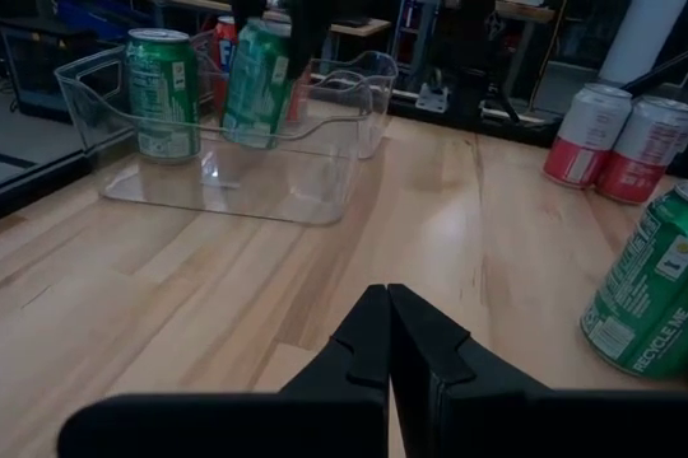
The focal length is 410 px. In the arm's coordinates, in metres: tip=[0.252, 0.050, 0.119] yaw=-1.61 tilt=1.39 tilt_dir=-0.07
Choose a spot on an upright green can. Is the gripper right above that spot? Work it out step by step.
Upright green can: at (163, 93)
Where the gripper would land: below the image
Offset right in the image ≈ -0.178 m
Offset up in the image ≈ 0.319 m
Image right, in the arm's axes = (cos(yaw), sin(yaw)) = (cos(-1.61), sin(-1.61)) = (-0.039, -0.999)
Image up, in the arm's axes = (-sin(yaw), cos(yaw)) = (0.999, -0.039)
Move = offset right * image right + offset up * image up = -0.178 * (-0.039, -0.999) + 0.319 * (0.999, -0.039) = (0.326, 0.165) m
Goal = tip + move = (0.252, 0.050) + (0.326, 0.165) = (0.578, 0.215) m
Length of the move = sqrt(0.326^2 + 0.165^2) = 0.365 m
Lined up (within 0.02 m)? 0.365 >= 0.02, so no
